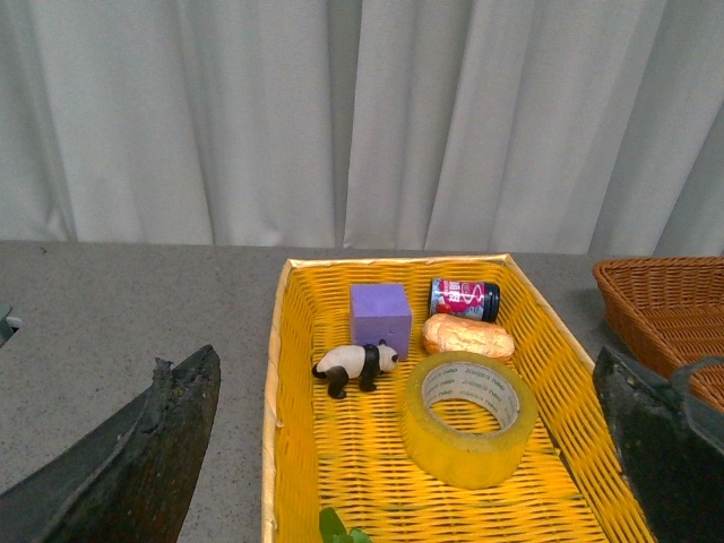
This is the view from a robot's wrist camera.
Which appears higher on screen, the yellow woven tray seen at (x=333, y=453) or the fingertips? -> the fingertips
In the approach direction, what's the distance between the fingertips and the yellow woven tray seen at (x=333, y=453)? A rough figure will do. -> 181 mm
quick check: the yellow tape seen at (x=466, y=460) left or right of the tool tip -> right
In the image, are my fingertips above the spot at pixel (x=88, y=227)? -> no
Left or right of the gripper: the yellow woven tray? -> left
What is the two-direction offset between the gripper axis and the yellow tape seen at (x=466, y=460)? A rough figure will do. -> right: 71 mm, down: 228 mm
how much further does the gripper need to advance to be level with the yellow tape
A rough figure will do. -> 150 mm
